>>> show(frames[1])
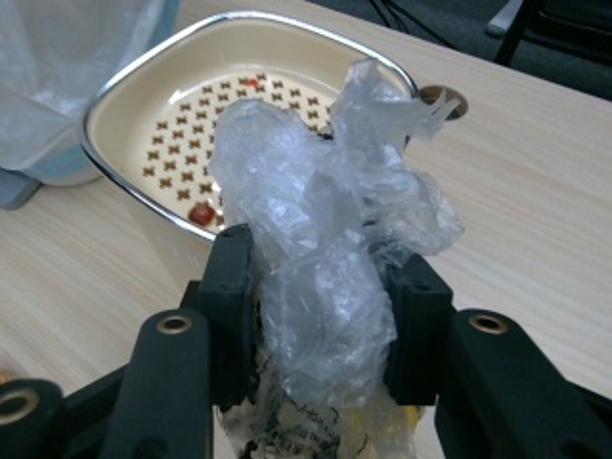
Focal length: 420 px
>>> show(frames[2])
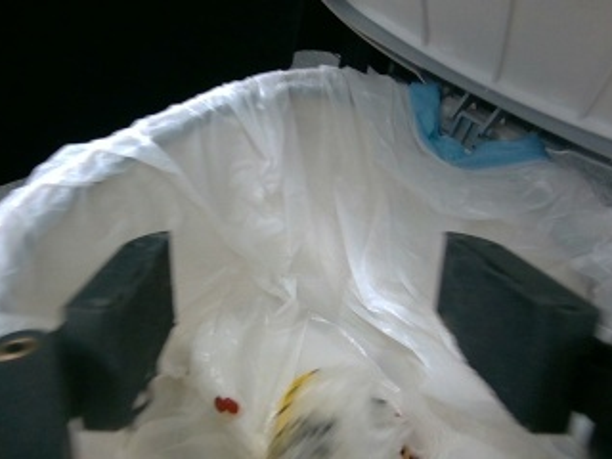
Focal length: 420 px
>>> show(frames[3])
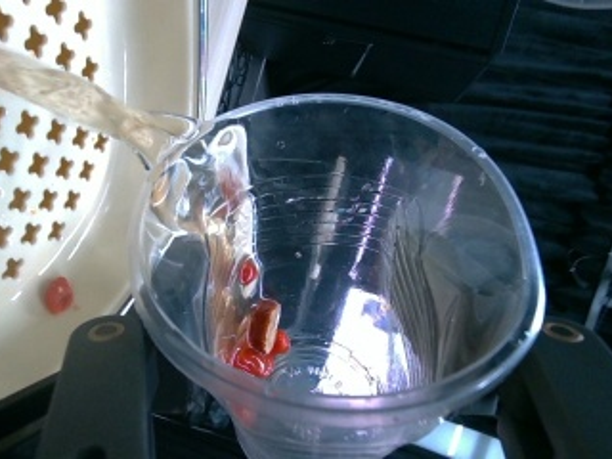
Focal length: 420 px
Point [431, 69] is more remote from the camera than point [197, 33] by 61.2 in.
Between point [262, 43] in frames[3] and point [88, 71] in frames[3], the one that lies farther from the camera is point [262, 43] in frames[3].
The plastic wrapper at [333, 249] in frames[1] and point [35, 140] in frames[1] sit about 10.1 in from each other.
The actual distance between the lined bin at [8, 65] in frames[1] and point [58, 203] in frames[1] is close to 5.1 in.
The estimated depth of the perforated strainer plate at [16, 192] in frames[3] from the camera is 4.2 in.
